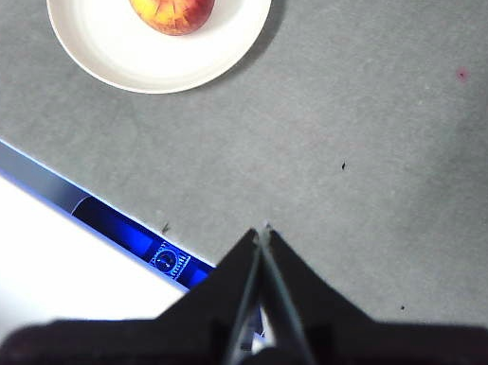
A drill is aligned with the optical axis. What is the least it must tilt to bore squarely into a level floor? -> 7°
